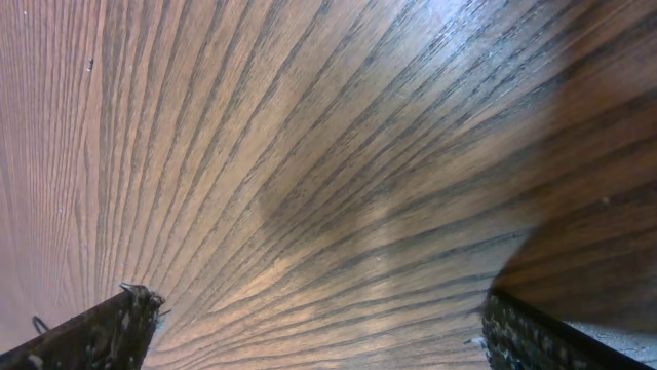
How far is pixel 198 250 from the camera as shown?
0.173m

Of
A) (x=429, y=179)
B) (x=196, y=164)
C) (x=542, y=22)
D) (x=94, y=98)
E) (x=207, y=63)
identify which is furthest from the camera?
(x=94, y=98)

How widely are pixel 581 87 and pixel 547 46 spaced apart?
1.1 centimetres

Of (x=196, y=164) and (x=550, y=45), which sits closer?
(x=550, y=45)

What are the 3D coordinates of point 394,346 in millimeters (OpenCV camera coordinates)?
(26, 62, 126)

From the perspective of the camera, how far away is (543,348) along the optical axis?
0.235 feet

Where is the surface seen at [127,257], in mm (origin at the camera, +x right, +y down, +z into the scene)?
(-137, 51, 229)

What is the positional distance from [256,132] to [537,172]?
85mm

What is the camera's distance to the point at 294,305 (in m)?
0.149

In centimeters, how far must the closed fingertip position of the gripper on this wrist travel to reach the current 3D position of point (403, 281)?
3.0

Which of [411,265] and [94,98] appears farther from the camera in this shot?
[94,98]

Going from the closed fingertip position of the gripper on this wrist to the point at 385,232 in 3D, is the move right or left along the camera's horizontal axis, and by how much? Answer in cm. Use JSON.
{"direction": "right", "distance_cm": 1.9}

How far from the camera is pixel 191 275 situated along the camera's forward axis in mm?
190

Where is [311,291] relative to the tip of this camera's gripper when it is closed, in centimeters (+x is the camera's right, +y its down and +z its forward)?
(-0.6, 1.0, 4.3)

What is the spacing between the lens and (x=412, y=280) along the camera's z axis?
108 millimetres

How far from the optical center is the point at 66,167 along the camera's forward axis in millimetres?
220

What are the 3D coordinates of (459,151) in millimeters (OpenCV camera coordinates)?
(34, -8, 84)

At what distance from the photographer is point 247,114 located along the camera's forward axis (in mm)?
116

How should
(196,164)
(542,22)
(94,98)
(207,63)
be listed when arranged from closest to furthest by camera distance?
1. (542,22)
2. (207,63)
3. (196,164)
4. (94,98)

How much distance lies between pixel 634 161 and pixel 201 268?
179mm

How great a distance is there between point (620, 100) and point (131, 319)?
0.116 m

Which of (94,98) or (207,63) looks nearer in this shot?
(207,63)

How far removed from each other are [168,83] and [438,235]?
11.5 cm

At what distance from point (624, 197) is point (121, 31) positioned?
0.172 meters

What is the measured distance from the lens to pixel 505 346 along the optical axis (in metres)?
0.085

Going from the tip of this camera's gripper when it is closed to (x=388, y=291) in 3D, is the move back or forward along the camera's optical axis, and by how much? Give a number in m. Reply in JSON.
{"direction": "forward", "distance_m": 0.021}

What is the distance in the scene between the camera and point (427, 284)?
0.106 m
